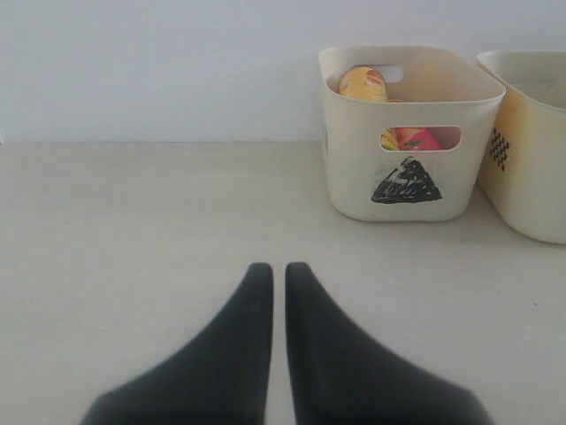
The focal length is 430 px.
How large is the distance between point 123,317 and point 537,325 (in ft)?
1.126

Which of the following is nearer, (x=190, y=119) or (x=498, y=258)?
(x=498, y=258)

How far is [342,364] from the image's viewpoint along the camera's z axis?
0.066 meters

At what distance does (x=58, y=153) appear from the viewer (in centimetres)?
64.9

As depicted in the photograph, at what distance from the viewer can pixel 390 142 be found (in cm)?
47.0

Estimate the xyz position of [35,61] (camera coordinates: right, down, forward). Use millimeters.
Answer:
(-348, -186, 625)

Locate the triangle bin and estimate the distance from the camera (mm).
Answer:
(354, 159), 451 mm

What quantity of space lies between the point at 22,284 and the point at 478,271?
42.7cm

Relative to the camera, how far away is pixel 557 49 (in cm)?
62.1

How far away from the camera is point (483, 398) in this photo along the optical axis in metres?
0.304

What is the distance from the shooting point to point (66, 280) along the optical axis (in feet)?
1.327

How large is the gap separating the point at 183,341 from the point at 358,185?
0.773 feet

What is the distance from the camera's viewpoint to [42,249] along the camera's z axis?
0.449m

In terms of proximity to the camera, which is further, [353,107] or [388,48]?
[388,48]

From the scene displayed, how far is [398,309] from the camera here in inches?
14.83

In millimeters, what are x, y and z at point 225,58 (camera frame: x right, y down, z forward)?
(-80, -191, 624)

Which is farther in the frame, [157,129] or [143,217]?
[157,129]

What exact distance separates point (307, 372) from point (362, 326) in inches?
12.38
